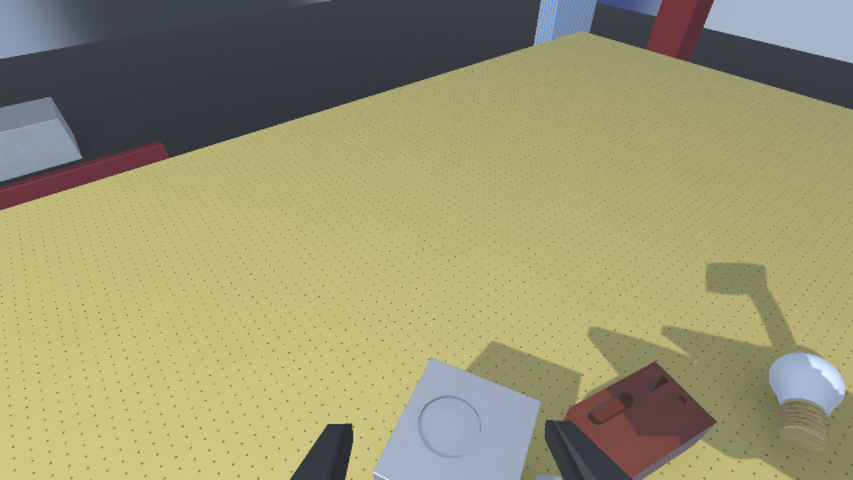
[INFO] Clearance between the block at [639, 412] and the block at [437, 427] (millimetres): 31
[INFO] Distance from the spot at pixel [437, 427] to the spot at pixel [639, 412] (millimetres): 146
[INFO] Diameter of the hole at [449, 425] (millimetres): 38
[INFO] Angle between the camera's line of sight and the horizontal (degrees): 42
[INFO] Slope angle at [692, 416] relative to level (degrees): 0
